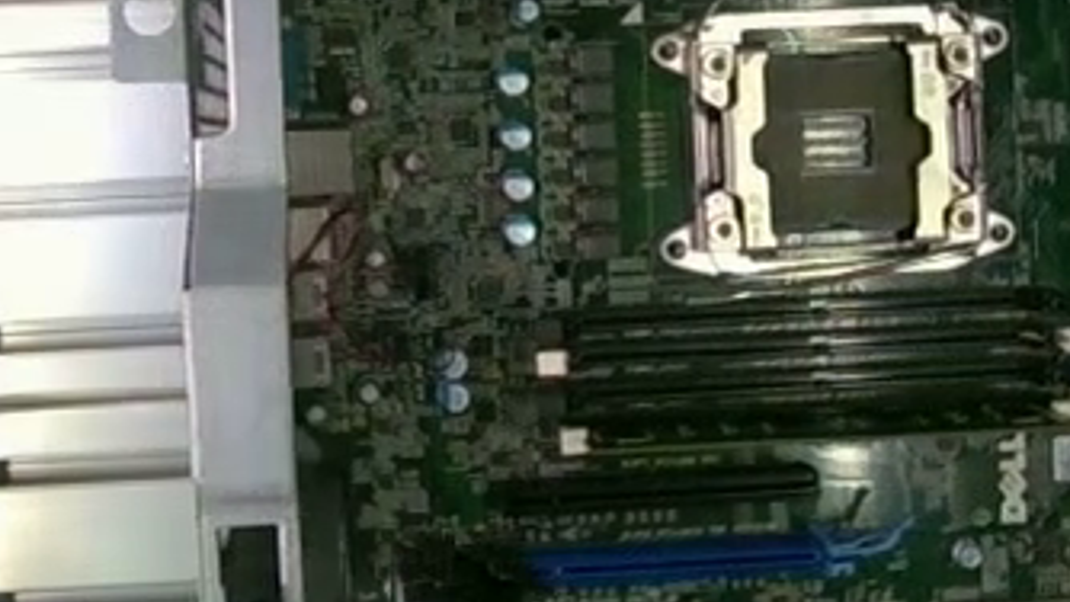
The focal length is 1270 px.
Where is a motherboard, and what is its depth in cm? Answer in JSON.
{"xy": [805, 228], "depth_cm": 35.6}
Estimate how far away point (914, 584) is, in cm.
36.2
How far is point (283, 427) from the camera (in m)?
0.20
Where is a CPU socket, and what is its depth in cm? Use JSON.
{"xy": [834, 120], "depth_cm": 35.5}
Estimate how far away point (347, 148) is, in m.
0.33
